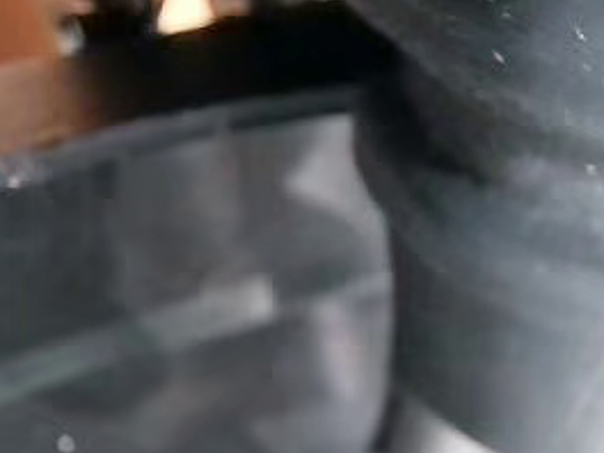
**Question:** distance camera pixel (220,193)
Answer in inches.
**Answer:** 5.0 in.

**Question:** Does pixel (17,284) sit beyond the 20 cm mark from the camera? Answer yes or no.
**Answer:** No.

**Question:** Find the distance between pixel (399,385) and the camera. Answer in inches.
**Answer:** 2.9 in.

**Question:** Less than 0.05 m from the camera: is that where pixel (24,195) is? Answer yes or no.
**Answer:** No.

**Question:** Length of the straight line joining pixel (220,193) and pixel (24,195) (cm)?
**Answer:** 4.8 cm.

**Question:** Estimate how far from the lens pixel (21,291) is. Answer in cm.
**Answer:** 11.3 cm.

